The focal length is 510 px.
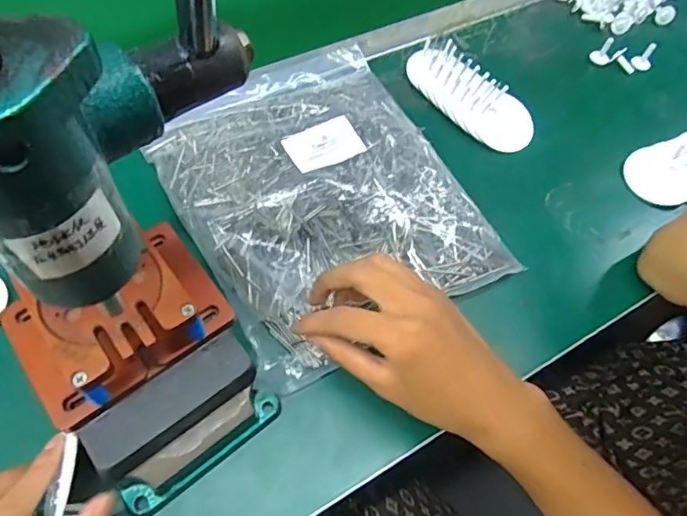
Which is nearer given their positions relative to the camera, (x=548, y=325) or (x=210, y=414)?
(x=210, y=414)

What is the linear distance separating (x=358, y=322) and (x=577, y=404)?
403 mm

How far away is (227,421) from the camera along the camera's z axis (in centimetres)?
31.7

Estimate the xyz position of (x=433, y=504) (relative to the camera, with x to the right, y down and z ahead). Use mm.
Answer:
(89, 244, 516)

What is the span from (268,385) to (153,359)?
8.6 cm

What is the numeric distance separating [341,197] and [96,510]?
9.83 inches

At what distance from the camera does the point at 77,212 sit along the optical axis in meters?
0.159

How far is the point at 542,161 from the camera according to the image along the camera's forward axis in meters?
0.490

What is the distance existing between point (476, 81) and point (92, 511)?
18.21 inches

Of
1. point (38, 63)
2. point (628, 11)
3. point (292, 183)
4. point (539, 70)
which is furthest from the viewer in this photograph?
point (628, 11)

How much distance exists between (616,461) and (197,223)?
0.501 m

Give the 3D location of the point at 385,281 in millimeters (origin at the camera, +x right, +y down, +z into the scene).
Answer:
(26, 14, 319)

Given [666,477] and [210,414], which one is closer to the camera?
[210,414]

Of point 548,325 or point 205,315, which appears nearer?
point 205,315

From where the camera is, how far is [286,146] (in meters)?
0.406

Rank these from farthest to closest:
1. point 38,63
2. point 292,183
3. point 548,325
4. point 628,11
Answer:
point 628,11 → point 548,325 → point 292,183 → point 38,63

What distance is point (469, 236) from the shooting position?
40.6cm

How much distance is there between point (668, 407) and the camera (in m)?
0.550

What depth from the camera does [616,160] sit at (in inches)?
19.82

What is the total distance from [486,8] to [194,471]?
0.568 m

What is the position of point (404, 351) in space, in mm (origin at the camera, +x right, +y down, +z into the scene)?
(35, 54, 297)

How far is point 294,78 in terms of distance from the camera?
48.5 cm

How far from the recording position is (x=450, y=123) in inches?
19.54
